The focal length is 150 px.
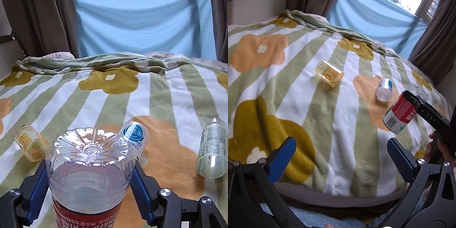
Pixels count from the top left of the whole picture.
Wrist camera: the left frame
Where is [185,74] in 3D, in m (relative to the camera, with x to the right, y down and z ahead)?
(0.289, -0.157, 0.539)

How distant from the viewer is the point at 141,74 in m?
0.588

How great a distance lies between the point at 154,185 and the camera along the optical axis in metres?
0.086

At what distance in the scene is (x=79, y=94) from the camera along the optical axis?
52.6cm

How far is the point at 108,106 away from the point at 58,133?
0.168 meters

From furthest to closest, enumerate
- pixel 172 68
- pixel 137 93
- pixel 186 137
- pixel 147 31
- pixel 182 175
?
pixel 147 31 > pixel 172 68 > pixel 137 93 > pixel 186 137 > pixel 182 175

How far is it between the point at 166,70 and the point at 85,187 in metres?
0.638

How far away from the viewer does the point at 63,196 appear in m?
0.080

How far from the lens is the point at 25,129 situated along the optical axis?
302mm

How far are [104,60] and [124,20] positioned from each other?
522 mm

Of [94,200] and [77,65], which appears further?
[77,65]

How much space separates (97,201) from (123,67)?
0.617 m

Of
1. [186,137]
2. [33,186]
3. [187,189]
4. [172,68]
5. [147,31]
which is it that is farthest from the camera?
[147,31]

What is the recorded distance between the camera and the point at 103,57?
2.427ft

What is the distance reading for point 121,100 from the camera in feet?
1.536

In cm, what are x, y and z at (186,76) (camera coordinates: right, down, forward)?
(28.4, -14.6, 52.7)

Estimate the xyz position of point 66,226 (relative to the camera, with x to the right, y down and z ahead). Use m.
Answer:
(-0.033, 0.086, 0.087)

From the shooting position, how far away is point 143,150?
269mm

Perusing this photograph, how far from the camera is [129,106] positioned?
1.452ft

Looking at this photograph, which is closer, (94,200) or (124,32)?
(94,200)

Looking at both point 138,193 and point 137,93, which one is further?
point 137,93

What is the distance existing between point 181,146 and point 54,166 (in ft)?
0.903

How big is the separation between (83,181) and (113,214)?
42mm
